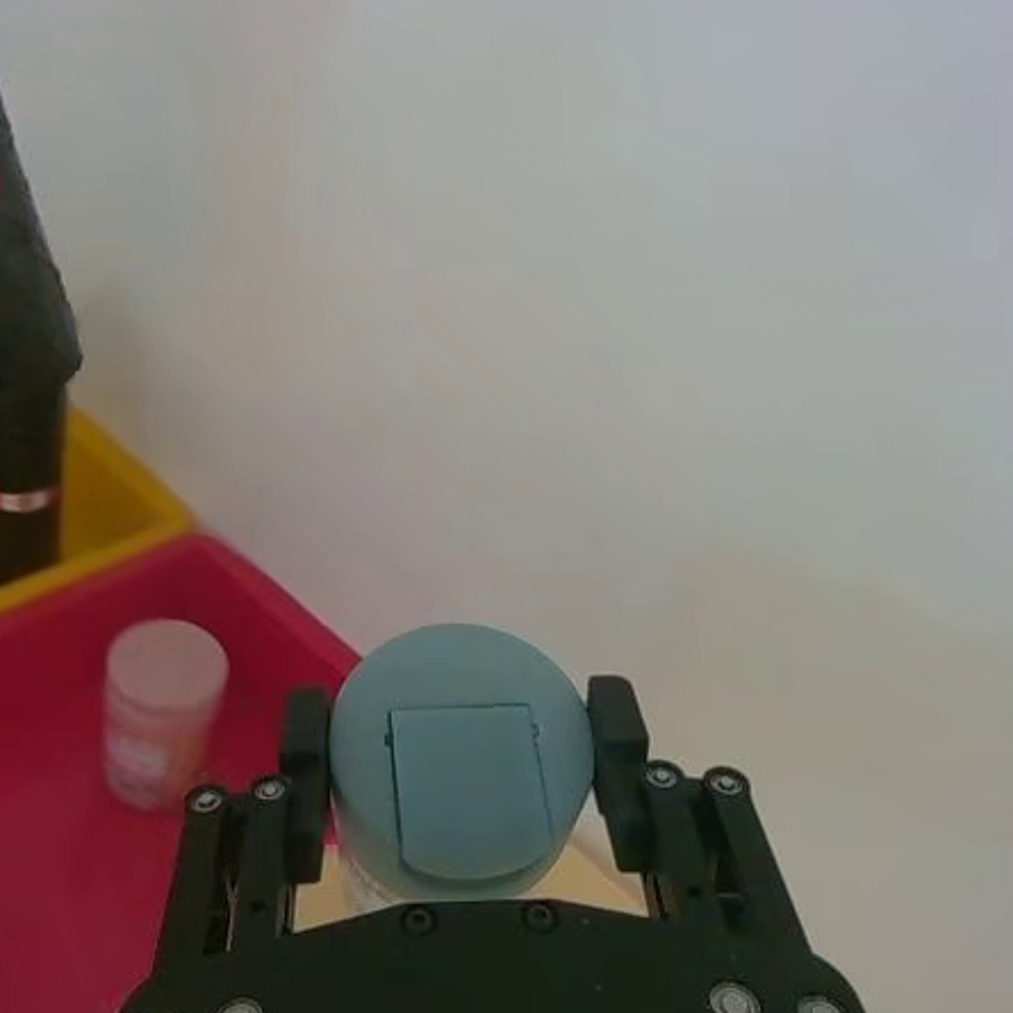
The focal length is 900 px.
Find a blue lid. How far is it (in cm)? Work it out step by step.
Position in the image: (463, 756)
Endpoints: (331, 761), (593, 761)
Apparent size = 593 - 331 = 262 px
Real size ≈ 4.7 cm
Distance = focal length · real size / apparent size = 900 · 4.7 / 262 = 16.1 cm
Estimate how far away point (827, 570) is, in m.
0.276
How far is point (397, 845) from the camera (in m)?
0.155
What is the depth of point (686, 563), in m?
0.311
